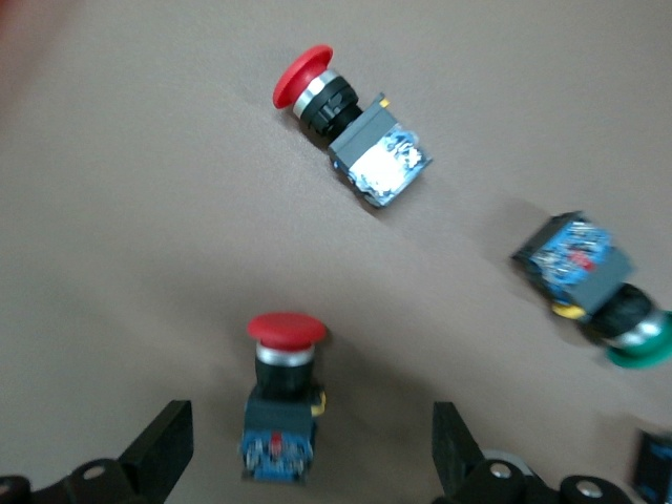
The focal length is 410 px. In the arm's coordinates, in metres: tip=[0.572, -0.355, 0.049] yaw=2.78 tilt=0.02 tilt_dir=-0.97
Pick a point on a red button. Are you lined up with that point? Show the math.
Red button: at (282, 405)
Going straight down, the gripper lands at: (322, 363)
Error right in the picture ≈ -0.018 m
Error up in the picture ≈ -0.012 m
Picture right, in the arm's axes = (cos(yaw), sin(yaw)) = (cos(2.78), sin(2.78)) = (-0.935, 0.354)
Picture up, in the arm's axes = (-sin(yaw), cos(yaw)) = (-0.354, -0.935)
Move = error right × picture right + error up × picture up = -0.018 × (-0.935, 0.354) + (-0.012) × (-0.354, -0.935) = (0.021, 0.005) m
Target = tip + move = (0.572, -0.355) + (0.021, 0.005) = (0.593, -0.350) m
Distance to move = √(0.021² + 0.005²) = 0.022 m
Lined up (within 0.02 m)? 0.022 ≥ 0.02, so no
